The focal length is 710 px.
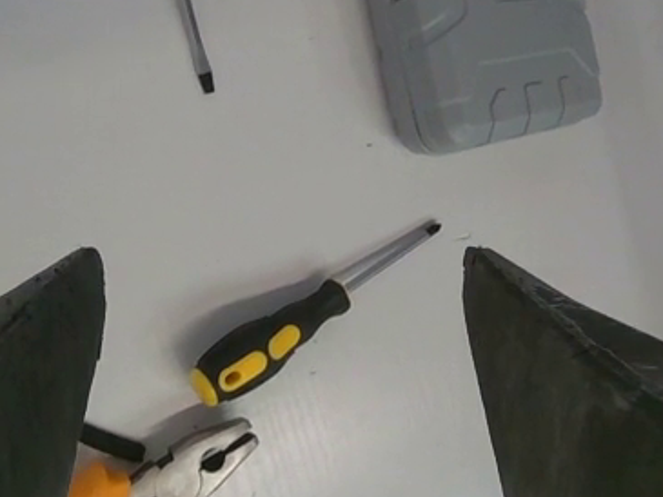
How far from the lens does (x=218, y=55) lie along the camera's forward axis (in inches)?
12.58

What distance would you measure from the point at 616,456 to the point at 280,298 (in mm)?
259

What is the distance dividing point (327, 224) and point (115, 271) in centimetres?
10.7

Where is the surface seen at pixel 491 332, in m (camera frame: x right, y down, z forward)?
(0.029, 0.015, 0.132)

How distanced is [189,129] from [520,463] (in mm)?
233

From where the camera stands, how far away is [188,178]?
12.31 inches

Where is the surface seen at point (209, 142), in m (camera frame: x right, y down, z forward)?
(-0.056, -0.049, 0.318)

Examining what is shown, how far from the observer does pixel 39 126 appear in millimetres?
279

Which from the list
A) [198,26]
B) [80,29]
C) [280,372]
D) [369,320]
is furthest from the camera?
[369,320]

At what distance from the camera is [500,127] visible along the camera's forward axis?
1.134 feet

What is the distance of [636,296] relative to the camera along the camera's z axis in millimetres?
472

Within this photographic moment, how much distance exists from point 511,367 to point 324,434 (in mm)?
242

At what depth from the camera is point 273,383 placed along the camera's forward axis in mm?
337

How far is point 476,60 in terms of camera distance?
0.337 m

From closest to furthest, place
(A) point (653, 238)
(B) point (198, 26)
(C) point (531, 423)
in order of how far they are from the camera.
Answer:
(C) point (531, 423) → (B) point (198, 26) → (A) point (653, 238)

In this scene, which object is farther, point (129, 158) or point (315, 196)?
point (315, 196)

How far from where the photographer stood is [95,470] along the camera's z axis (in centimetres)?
28.2

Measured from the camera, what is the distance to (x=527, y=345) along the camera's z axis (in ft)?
0.371

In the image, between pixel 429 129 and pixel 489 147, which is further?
pixel 489 147

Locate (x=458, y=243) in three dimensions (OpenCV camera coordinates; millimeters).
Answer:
(69, -3, 394)

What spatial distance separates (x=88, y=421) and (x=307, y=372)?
4.10 inches

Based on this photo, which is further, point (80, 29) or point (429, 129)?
point (429, 129)

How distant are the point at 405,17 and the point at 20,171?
187mm
